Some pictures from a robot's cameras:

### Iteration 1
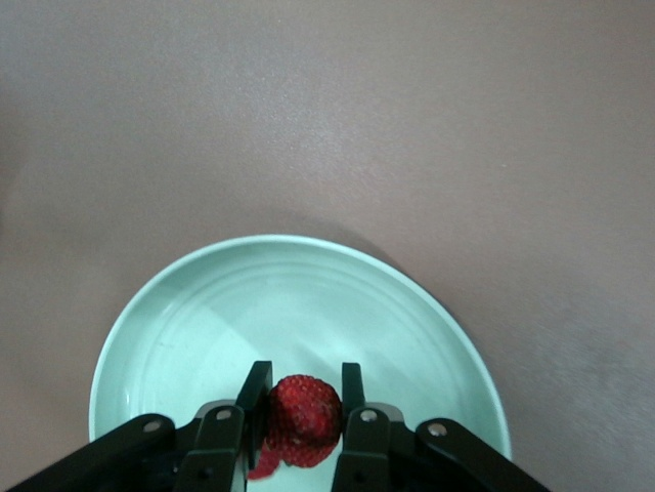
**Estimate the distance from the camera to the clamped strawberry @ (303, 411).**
It's roughly 0.138 m from the lens.

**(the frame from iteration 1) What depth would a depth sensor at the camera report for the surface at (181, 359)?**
The surface at (181, 359) sits about 0.206 m away.

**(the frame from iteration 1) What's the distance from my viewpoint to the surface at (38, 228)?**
About 0.227 m.


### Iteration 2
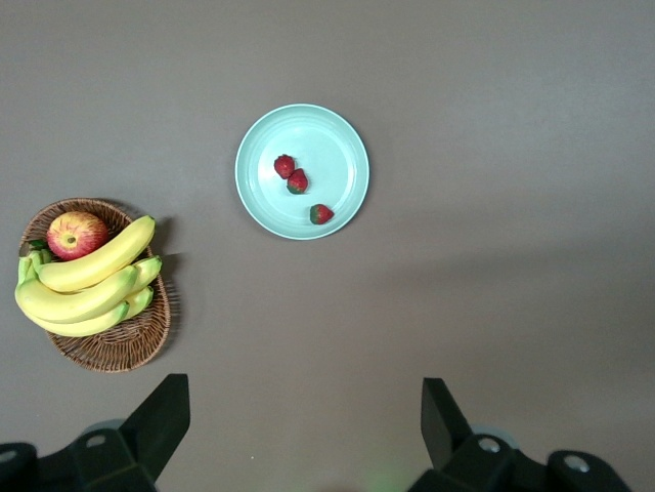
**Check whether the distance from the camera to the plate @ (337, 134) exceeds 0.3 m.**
yep

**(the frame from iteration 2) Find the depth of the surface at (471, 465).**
Depth: 0.096 m.

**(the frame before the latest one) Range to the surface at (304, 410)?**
About 0.139 m.

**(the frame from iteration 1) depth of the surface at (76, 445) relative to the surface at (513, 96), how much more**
By about 0.055 m.

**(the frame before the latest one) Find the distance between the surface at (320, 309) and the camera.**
About 0.193 m from the camera.

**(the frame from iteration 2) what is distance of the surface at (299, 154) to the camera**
0.602 m, roughly.

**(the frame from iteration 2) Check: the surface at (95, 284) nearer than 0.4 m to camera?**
nope

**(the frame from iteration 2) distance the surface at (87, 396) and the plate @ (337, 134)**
That's roughly 0.601 m.

